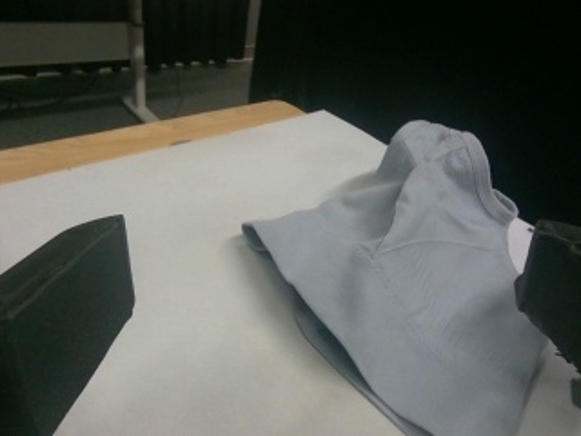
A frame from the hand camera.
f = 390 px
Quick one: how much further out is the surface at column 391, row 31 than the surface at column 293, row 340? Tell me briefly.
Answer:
64.0 cm behind.
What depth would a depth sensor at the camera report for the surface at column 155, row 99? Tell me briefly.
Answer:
The depth is 196.5 cm.
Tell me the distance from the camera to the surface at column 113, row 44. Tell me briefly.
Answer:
That's 161.1 cm.
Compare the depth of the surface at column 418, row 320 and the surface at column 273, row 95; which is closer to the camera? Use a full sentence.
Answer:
The surface at column 418, row 320 is closer to the camera.
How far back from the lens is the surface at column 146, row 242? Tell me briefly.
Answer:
It's about 33.7 cm away.
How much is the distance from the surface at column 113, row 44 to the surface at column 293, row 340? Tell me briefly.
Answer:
171.5 cm or so.
